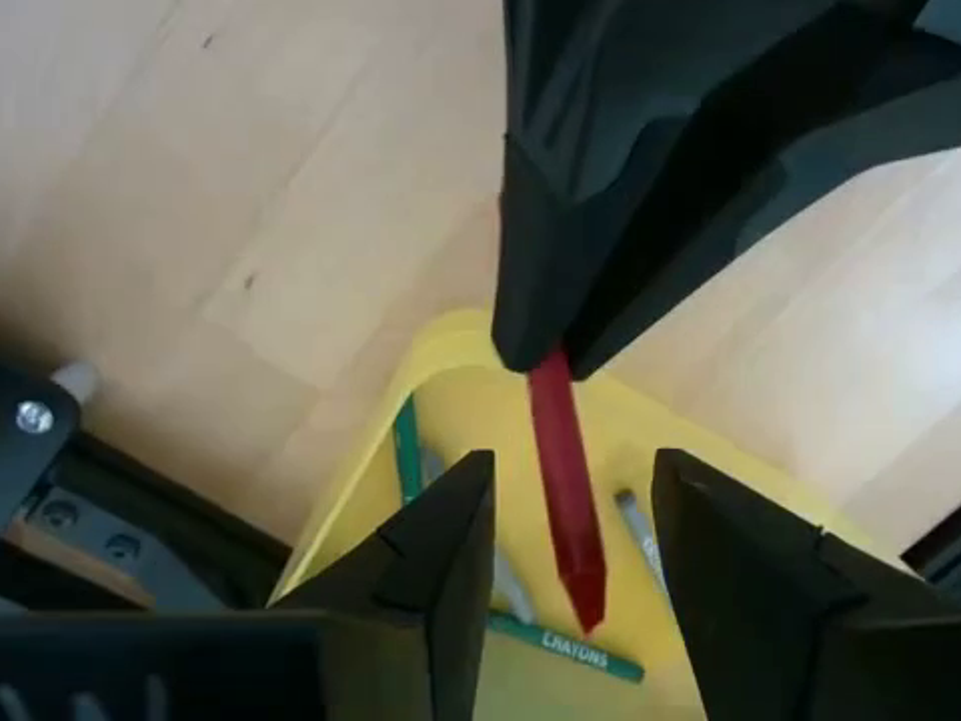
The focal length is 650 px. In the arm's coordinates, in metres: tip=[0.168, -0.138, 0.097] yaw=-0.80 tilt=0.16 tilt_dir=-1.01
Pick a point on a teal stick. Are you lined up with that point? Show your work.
Teal stick: at (559, 643)
Where the gripper would land: (574, 480)
Offset right in the picture ≈ 0.023 m, after correcting for the viewing angle (in raw pixels, the point is left of the landing spot)
Offset up in the picture ≈ -0.145 m
Picture right, in the arm's axes = (cos(yaw), sin(yaw)) = (cos(-0.80), sin(-0.80)) = (0.697, -0.717)
Picture up, in the arm's axes = (-sin(yaw), cos(yaw)) = (0.717, 0.697)
Move = offset right * picture right + offset up * picture up = 0.023 * (0.697, -0.717) + (-0.145) * (0.717, 0.697) = (-0.088, -0.118) m
Target = tip + move = (0.168, -0.138) + (-0.088, -0.118) = (0.080, -0.256) m
Length of the move = sqrt((-0.088)^2 + (-0.118)^2) = 0.147 m
Lined up (within 0.02 m)? 0.147 >= 0.02, so no
